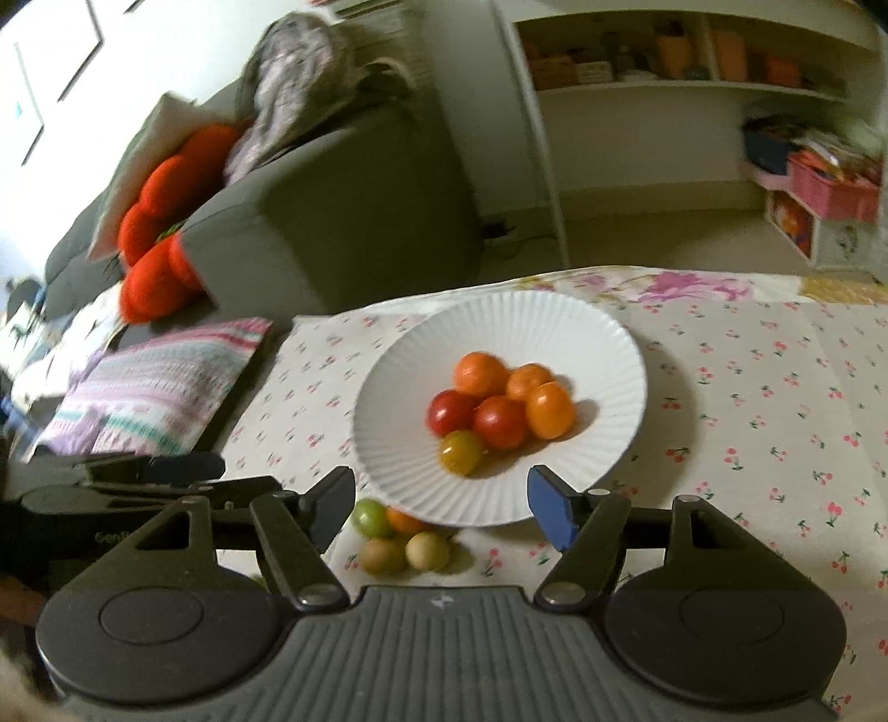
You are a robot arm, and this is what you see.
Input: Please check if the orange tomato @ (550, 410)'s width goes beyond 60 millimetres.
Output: No
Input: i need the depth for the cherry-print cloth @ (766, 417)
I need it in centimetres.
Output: About 23.5 centimetres.
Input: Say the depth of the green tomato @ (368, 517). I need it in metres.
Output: Roughly 0.267 metres.
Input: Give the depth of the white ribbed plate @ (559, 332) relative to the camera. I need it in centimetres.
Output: Depth: 32.1 centimetres.
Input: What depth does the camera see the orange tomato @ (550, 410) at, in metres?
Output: Estimated at 0.253 metres.
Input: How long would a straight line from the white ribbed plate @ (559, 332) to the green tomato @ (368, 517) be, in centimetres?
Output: Close to 20.2 centimetres.
